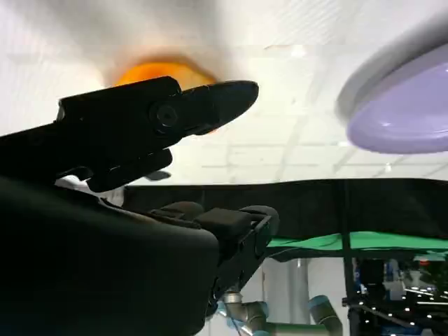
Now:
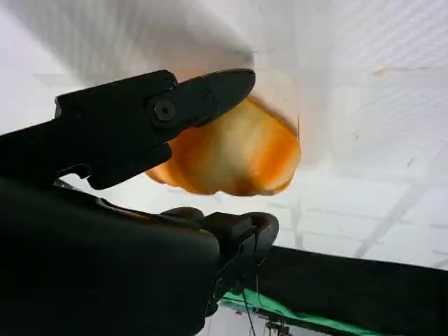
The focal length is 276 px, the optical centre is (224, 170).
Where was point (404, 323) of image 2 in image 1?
[316, 228]
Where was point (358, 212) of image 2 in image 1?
[270, 142]
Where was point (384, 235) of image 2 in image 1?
[290, 158]
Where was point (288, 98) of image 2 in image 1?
[212, 64]
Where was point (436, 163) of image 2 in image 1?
[308, 99]
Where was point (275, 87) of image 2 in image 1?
[203, 57]
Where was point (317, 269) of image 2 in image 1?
[250, 202]
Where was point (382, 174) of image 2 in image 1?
[279, 111]
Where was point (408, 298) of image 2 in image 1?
[318, 210]
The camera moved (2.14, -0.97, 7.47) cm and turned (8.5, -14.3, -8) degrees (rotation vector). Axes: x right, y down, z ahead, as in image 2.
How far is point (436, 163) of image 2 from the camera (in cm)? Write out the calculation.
Same point in image 1: (308, 99)
Lens distortion: small
With the camera's turn undone = (308, 99) rotated by (-8.5, 14.3, 8) degrees = (395, 154)
Parallax in x = 395 - 436 = -41 px
Pixels from centre = 395 - 224 = 171 px
Depth = (focal length * move right - pixels from centre * move ahead) / parallax = (276 * 2.14 - 171 * 7.47) / (-41) = (590.64 - 1277.37) / (-41) = -686.73 / (-41) = 16.7 cm
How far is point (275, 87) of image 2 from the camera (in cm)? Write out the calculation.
Same point in image 1: (203, 57)
Lens distortion: small
With the camera's turn undone = (203, 57) rotated by (-8.5, 14.3, 8) degrees = (284, 104)
Parallax in y = 104 - 87 = 17 px
Pixels from centre = 104 - 170 = -66 px
Depth = (focal length * move down - pixels from centre * move ahead) / parallax = (276 * (-0.97) - (-66) * 7.47) / 17 = (-267.72 - (-493.02)) / 17 = 225.3 / 17 = 13.3 cm
